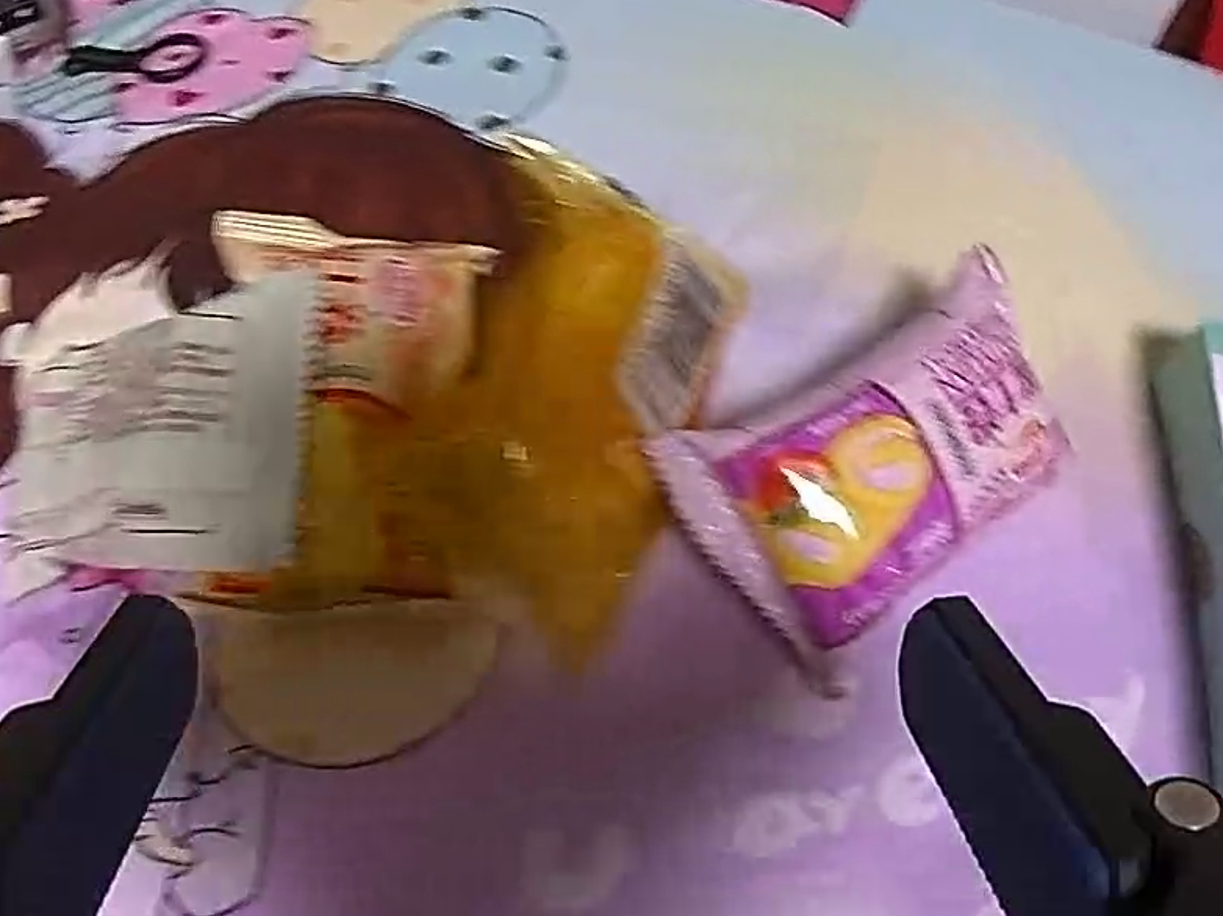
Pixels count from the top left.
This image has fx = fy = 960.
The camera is 20.0 centimetres above the table.
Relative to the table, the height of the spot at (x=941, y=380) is 3.9 centimetres.
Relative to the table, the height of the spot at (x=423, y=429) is 3.1 centimetres.
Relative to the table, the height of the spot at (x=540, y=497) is 3.4 centimetres.
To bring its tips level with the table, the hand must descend 7.2 centimetres.
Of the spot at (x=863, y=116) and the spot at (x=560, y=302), the spot at (x=863, y=116) is lower.
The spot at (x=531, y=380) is 4.2 centimetres above the table.
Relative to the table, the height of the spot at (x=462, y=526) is 2.7 centimetres.
